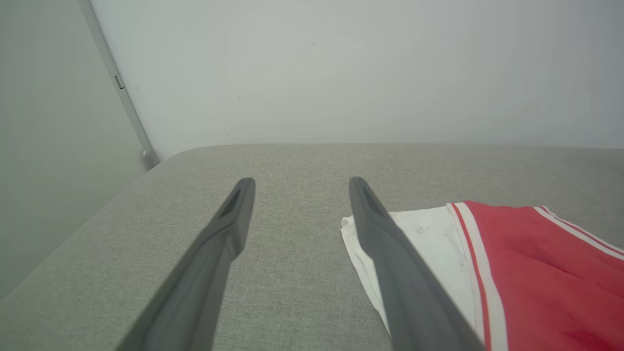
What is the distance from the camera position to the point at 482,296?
0.585 feet

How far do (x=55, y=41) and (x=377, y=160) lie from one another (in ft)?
2.427

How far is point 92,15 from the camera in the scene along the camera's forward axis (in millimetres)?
574

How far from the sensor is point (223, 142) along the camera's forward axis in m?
0.735

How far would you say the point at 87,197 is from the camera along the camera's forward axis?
59.5 cm

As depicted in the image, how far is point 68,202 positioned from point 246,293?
2.062ft

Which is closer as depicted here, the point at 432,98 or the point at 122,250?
the point at 122,250

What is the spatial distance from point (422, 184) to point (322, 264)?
0.177m

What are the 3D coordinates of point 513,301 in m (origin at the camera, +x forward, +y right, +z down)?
(0.167, 0.152, 0.101)

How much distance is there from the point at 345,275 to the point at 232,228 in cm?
16.3

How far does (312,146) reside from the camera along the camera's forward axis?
17.94 inches

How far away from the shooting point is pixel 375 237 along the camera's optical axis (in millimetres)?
77

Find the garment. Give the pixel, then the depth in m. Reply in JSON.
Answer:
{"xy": [512, 273], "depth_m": 0.184}

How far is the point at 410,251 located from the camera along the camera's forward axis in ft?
0.221

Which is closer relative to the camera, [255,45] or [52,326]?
[52,326]

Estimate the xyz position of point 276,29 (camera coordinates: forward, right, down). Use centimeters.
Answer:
(54.8, -7.5, -31.8)

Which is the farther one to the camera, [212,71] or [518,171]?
[212,71]

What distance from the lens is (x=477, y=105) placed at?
22.17 inches
